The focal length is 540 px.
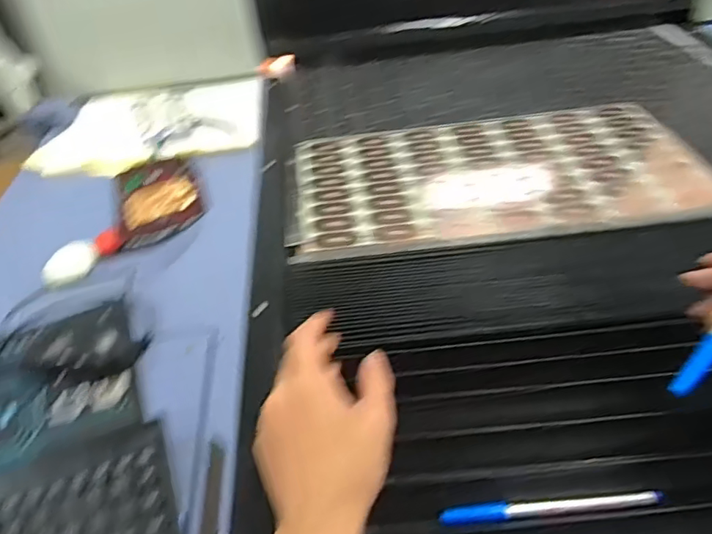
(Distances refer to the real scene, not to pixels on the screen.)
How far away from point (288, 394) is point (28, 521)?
210 millimetres

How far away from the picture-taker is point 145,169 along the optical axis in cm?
76.2

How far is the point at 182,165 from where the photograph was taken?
0.757m

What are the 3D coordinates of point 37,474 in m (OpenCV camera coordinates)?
(-0.243, 0.158, 0.408)

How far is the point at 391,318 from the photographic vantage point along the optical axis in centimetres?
56.0

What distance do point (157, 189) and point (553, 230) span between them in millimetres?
510

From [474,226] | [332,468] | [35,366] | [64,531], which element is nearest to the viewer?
[332,468]

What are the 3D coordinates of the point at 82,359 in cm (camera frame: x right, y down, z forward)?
(-26.1, 8.7, 50.9)

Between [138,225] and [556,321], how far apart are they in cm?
52.0

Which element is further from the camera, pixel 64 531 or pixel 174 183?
pixel 174 183

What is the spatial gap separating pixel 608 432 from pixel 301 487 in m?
0.267

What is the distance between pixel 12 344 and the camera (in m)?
0.533

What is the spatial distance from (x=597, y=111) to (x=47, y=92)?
3.066 feet

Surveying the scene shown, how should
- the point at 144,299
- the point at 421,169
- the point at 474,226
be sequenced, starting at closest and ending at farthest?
the point at 144,299
the point at 474,226
the point at 421,169

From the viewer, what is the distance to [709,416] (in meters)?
0.437

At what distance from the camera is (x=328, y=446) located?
336 millimetres

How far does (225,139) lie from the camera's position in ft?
2.656

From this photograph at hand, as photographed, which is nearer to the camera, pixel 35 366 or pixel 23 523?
pixel 23 523

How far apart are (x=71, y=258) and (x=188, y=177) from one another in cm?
18.5

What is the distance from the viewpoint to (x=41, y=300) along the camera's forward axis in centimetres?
58.8

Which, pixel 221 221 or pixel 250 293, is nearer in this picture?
pixel 250 293

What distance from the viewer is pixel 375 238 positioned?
2.059ft

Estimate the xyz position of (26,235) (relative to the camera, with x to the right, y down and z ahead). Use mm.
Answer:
(-421, -41, 668)
